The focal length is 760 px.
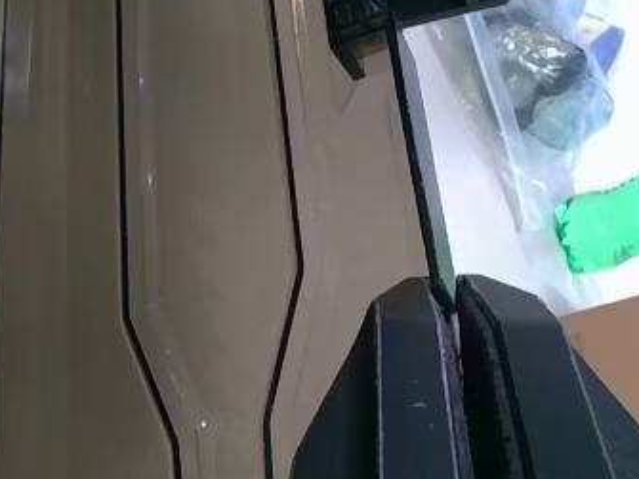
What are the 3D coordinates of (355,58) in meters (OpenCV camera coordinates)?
(0.006, -0.031, 0.129)

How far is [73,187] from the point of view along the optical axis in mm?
158

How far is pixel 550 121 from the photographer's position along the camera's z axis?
1.753 ft

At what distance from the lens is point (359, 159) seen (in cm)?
12.5

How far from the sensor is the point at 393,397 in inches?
2.73

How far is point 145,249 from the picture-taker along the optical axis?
0.467 ft

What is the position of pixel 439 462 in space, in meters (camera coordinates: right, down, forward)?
(0.010, 0.019, 0.064)

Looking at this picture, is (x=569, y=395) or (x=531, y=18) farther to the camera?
(x=531, y=18)

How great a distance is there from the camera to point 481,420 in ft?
0.236

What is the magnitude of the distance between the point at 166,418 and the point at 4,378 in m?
0.041

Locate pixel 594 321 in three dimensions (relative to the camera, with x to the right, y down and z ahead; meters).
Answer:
(0.159, 0.047, 0.432)

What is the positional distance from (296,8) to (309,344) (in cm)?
6.0

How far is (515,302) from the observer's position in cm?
8.2

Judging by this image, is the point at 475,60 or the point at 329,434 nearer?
the point at 329,434

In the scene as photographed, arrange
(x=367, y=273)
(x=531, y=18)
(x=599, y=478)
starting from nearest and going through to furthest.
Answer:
(x=599, y=478) < (x=367, y=273) < (x=531, y=18)

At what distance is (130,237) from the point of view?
14.5 cm

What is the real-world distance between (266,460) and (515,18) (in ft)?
1.370

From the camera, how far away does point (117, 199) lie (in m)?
0.150

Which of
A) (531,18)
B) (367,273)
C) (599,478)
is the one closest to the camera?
(599,478)

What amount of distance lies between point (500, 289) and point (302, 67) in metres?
0.063

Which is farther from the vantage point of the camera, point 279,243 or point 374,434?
point 279,243

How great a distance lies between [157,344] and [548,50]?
0.421 metres
